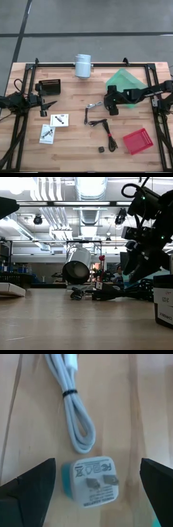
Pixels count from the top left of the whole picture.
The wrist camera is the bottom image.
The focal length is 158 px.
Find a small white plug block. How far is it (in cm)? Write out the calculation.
Position in the image: (90, 480)
Edges: (85, 458), (95, 505)
Span in pixels = √((95 − 85)² + (505 − 458)²) = 48 px
Physical span ≈ 3.3 cm
Depth = focal length × physical span / span in pixels = 158 × 3.3 / 48 = 10.9 cm
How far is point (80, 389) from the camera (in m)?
0.159
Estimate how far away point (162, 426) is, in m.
0.187
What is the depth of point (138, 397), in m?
0.183
